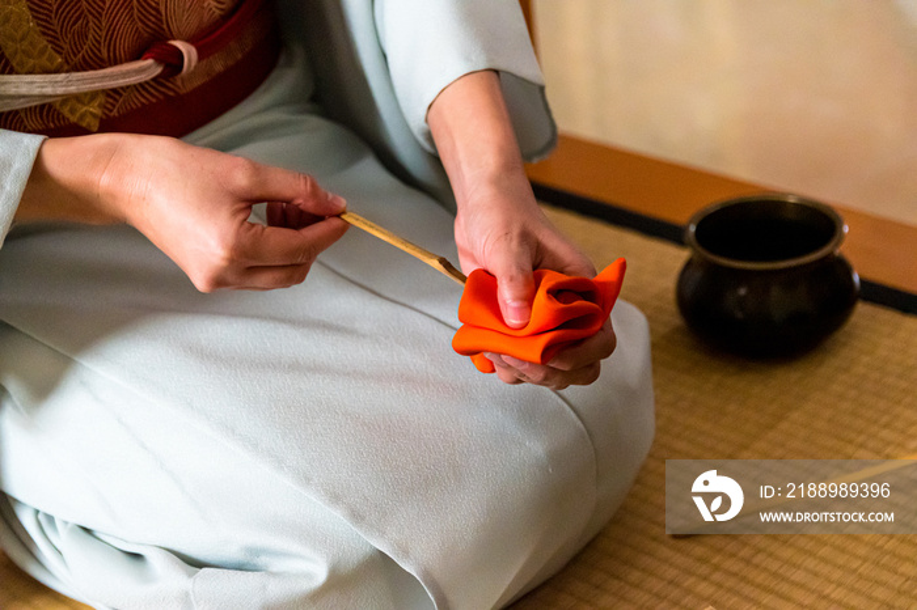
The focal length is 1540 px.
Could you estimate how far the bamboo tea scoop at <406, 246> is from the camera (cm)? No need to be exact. 104 cm
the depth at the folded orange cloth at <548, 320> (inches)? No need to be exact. 38 in
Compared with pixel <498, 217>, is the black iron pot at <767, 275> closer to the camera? no
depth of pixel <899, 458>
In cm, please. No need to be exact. 123 cm
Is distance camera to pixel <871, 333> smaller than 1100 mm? no
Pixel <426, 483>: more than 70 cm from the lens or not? yes
